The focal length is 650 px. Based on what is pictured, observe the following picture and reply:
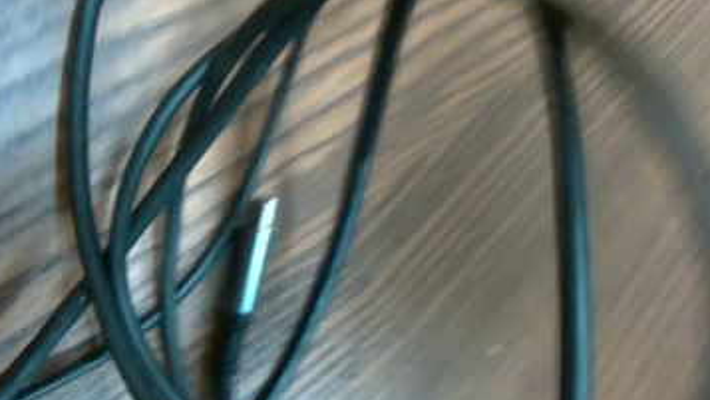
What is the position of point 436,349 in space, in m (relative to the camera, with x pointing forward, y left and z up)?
(0.197, -0.025, -0.046)

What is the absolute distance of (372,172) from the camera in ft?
0.605

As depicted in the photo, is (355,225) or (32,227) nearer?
(32,227)

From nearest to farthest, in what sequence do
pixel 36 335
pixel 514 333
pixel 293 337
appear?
pixel 36 335
pixel 293 337
pixel 514 333

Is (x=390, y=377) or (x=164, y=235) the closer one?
(x=164, y=235)

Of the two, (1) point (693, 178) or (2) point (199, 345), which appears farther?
(1) point (693, 178)

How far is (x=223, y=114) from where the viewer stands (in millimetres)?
159

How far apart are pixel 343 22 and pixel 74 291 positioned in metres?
0.096

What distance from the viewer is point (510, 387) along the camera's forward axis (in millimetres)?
214

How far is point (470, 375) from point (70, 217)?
0.419 feet

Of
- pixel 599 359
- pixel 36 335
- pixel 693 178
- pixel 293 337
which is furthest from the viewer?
pixel 693 178

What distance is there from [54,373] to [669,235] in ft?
0.769

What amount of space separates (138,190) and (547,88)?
0.464 feet

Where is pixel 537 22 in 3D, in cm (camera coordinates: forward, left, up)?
(22.0, -6.3, 6.0)

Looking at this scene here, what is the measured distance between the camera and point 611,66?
0.242 metres

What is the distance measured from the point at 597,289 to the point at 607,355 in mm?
28

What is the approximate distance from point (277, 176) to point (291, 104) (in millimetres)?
19

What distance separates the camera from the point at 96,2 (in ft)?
0.476

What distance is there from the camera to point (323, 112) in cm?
17.6

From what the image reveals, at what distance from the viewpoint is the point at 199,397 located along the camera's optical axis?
0.158 metres

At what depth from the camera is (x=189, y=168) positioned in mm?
155

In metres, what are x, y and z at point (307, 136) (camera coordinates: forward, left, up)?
(0.173, 0.012, 0.016)

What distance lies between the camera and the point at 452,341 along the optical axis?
0.657 ft
